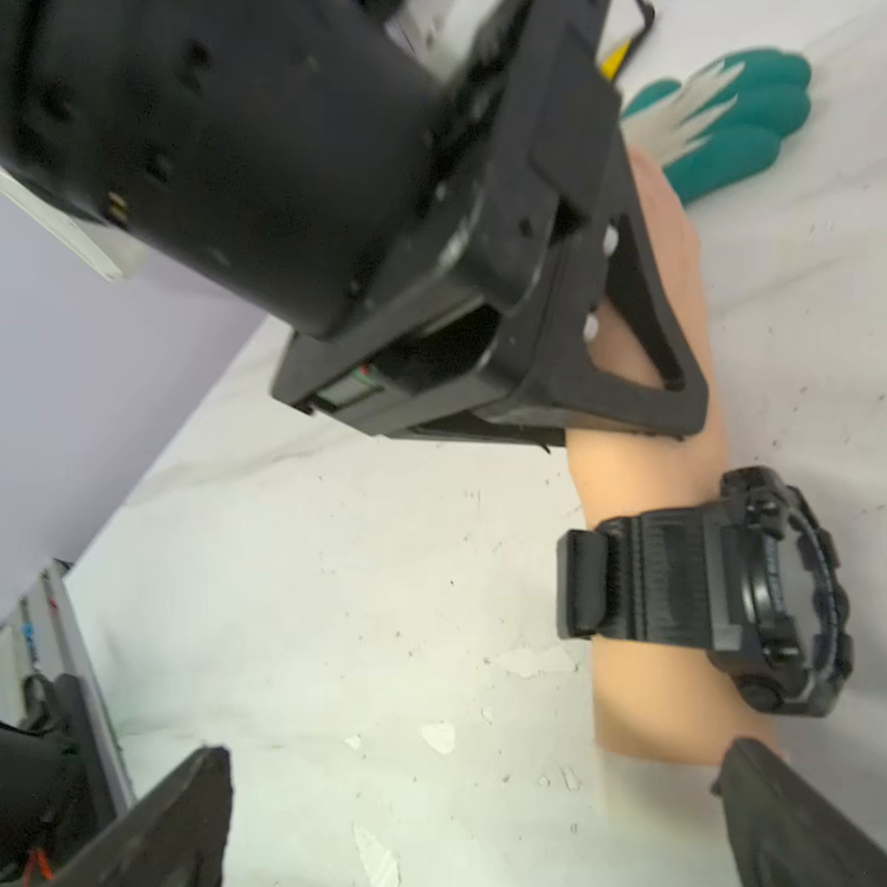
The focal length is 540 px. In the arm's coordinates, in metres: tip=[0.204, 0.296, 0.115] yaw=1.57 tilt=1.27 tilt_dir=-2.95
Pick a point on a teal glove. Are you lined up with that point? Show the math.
Teal glove: at (714, 126)
Where the gripper would land if it went straight down: (656, 867)
Error right in the picture: about 0.112 m
Error up in the picture: about 0.297 m
Picture right, in the arm's axes = (cos(yaw), sin(yaw)) = (cos(1.57), sin(1.57)) = (0.001, 1.000)
Picture up, in the arm's axes = (-sin(yaw), cos(yaw)) = (-1.000, 0.001)
Move = error right * picture right + error up * picture up = 0.112 * (0.001, 1.000) + 0.297 * (-1.000, 0.001) = (-0.297, 0.112) m
Goal = tip + move = (0.204, 0.296) + (-0.297, 0.112) = (-0.093, 0.408) m
Length of the move = sqrt((-0.297)^2 + 0.112^2) = 0.317 m
Lined up (within 0.02 m)? 0.317 >= 0.02, so no
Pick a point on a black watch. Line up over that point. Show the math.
Black watch: at (719, 575)
Where the gripper would land if it went straight down: (656, 867)
Error right in the picture: about 0.046 m
Error up in the picture: about 0.039 m
Picture right, in the arm's axes = (cos(yaw), sin(yaw)) = (cos(1.57), sin(1.57)) = (0.001, 1.000)
Picture up, in the arm's axes = (-sin(yaw), cos(yaw)) = (-1.000, 0.001)
Move = error right * picture right + error up * picture up = 0.046 * (0.001, 1.000) + 0.039 * (-1.000, 0.001) = (-0.039, 0.046) m
Goal = tip + move = (0.204, 0.296) + (-0.039, 0.046) = (0.165, 0.342) m
Length of the move = sqrt((-0.039)^2 + 0.046^2) = 0.060 m
Already lined up (within 0.02 m)? 0.060 >= 0.02, so no
